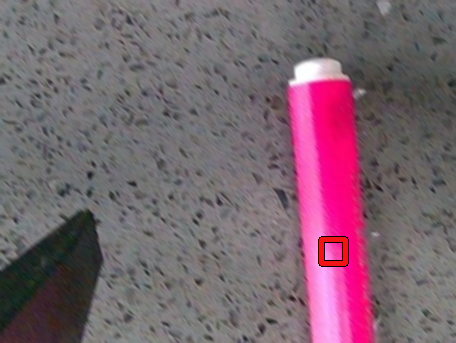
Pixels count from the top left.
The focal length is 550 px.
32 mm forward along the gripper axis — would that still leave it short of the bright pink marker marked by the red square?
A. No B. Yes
A.

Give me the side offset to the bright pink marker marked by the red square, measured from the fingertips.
7 mm right

